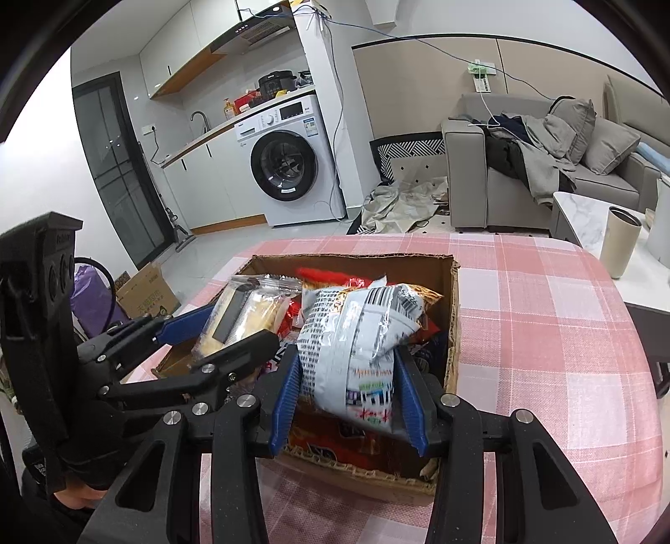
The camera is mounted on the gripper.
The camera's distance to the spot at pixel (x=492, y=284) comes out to 0.33m.
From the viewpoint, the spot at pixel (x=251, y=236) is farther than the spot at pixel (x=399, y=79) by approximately 0.64m.
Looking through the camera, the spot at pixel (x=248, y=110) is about 1.50m away.
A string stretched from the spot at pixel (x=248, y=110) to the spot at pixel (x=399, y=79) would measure 1.21m.
